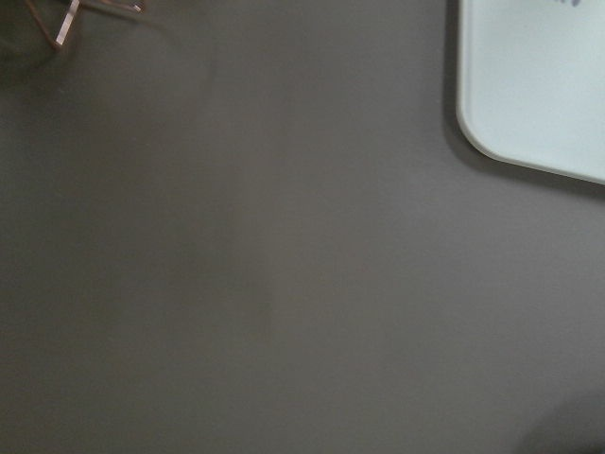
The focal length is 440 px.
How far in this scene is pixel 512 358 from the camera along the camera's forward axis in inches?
11.05

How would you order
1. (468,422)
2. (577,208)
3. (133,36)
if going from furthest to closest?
(577,208), (133,36), (468,422)

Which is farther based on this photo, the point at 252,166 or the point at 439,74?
the point at 439,74

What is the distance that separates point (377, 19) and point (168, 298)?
0.836ft

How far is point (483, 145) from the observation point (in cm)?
31.4

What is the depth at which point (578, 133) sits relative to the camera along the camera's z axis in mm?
338

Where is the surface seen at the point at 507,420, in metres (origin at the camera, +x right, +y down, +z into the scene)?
(0.125, 0.117, 0.269)

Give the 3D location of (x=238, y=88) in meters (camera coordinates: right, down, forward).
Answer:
(-0.044, -0.096, 0.300)

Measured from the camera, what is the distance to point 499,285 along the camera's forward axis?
11.55 inches

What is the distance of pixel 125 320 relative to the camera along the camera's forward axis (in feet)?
0.813

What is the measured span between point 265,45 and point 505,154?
0.617 feet

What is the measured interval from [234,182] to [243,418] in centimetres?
14.1

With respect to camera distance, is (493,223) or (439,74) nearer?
(493,223)

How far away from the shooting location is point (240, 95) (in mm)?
299

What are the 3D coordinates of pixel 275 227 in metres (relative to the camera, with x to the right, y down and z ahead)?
(-0.017, -0.001, 0.278)

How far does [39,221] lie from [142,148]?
0.073 metres

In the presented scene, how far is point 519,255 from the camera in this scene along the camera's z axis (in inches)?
11.88

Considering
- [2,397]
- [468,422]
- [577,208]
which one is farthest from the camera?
[577,208]

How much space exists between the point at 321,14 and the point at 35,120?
21.0 centimetres

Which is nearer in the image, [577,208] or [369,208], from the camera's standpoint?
[369,208]

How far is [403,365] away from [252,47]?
0.236m

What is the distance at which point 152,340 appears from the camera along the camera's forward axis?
247 millimetres

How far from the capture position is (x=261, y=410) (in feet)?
0.810
